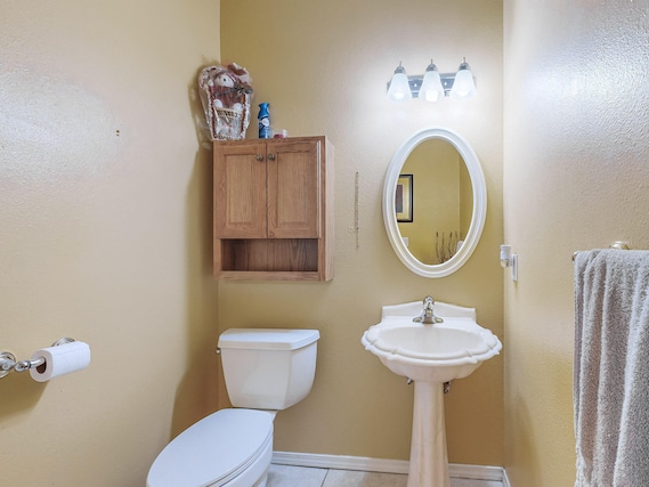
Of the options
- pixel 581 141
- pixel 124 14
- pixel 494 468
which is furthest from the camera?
pixel 494 468

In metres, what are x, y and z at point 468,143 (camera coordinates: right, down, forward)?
(0.73, -0.51, 1.80)

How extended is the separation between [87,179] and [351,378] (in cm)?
149

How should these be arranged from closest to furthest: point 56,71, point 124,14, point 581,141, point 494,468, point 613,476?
point 613,476 → point 581,141 → point 56,71 → point 124,14 → point 494,468

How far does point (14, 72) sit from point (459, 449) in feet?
7.59

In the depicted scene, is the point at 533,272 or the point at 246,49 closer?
the point at 533,272

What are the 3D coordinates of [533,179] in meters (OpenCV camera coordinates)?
(0.75, -0.23, 1.28)

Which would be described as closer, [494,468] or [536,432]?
[536,432]

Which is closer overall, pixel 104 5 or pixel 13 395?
pixel 13 395

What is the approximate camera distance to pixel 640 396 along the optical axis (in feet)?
1.53

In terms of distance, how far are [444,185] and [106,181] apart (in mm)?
1493

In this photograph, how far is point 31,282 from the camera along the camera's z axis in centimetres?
108

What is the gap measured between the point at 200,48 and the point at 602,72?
178cm

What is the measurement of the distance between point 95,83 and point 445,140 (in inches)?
59.2

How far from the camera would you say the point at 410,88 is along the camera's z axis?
5.95ft

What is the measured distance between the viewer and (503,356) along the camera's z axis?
1784mm

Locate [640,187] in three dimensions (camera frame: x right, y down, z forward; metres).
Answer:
(0.59, -0.10, 0.65)

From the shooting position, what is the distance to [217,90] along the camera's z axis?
72.9 inches

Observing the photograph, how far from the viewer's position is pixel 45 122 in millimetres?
1115

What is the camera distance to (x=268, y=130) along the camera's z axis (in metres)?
1.91

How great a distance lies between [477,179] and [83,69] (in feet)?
5.52

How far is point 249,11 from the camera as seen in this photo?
203 centimetres

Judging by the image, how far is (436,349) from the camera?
171cm
